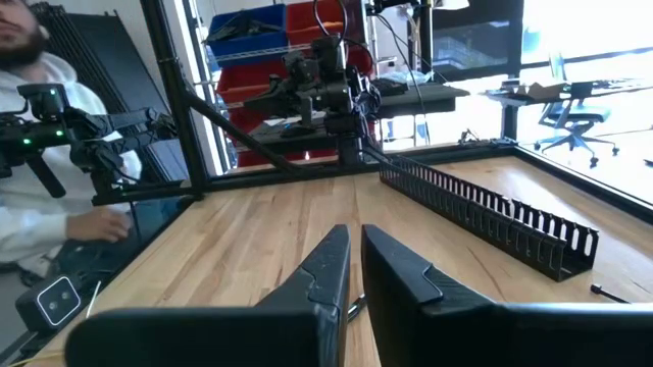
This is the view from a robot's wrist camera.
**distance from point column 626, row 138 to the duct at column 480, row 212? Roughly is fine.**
Roughly 301 centimeters.

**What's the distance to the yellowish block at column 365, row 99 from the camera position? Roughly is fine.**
There isn't a yellowish block in this view.

